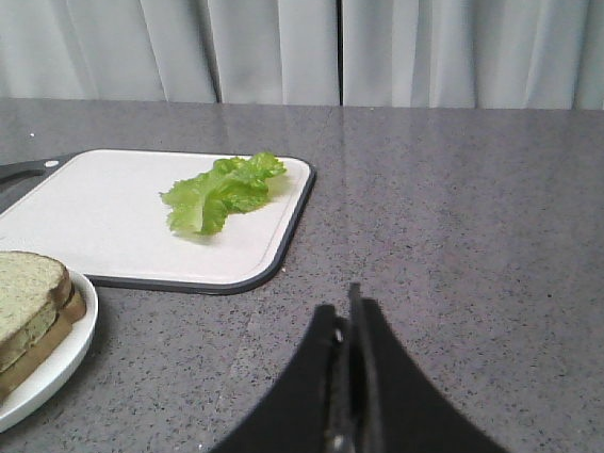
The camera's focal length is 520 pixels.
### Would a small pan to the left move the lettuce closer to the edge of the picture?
no

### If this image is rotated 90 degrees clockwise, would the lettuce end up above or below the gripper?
above

